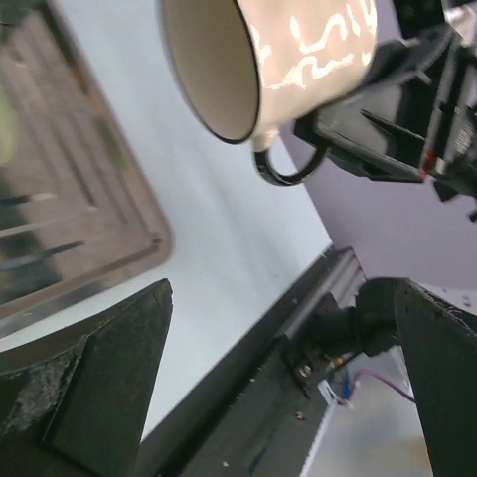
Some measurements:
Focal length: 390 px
Left/right offset of the mug at column 256, row 64 with respect to the end effector? A rough figure will do. left by 10 mm
how far in front of the tool tip is the mug at column 256, row 64, along the approach
A rough figure will do. 80 mm
